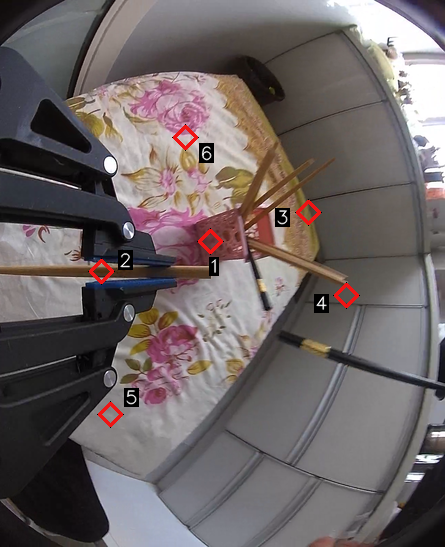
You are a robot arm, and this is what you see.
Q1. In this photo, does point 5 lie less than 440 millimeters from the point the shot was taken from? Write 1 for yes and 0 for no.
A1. 1

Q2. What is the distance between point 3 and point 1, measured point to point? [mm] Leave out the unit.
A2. 410

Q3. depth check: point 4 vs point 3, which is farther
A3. point 4

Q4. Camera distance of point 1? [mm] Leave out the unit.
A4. 320

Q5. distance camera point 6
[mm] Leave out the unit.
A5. 319

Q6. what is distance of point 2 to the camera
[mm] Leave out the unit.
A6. 117

